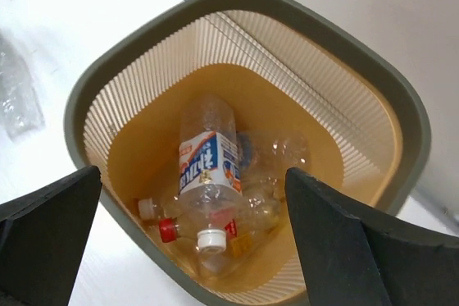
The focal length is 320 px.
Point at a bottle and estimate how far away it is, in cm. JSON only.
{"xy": [210, 196], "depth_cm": 34.8}
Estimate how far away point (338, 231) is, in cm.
9.1
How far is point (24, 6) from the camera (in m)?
0.66
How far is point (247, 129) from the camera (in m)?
0.46
